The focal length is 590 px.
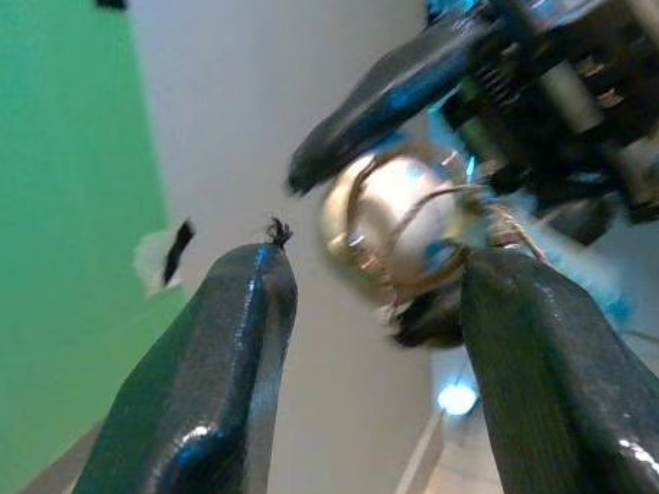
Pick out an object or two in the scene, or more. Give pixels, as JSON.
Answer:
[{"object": "rings", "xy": [388, 233]}]

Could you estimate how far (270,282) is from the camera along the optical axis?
0.083 m

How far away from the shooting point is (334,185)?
13.3cm

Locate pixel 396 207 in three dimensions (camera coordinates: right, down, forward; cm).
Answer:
(1.5, -0.9, 12.9)

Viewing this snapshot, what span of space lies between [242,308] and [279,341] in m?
0.014

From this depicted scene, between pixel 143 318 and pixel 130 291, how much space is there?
0.086 ft

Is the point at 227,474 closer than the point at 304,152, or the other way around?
the point at 227,474

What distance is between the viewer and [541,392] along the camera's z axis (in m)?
0.068

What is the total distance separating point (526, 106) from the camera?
0.527 feet

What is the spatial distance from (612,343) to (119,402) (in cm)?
5.6

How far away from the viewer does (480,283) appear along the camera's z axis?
93 mm

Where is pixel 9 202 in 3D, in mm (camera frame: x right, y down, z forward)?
(-175, -24, 319)

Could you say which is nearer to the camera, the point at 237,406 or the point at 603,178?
the point at 237,406

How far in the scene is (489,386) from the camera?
0.087 m

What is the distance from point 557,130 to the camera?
6.37 inches

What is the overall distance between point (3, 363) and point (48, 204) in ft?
0.299

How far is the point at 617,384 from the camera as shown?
0.205ft

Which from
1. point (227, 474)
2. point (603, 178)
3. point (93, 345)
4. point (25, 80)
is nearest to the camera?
point (227, 474)
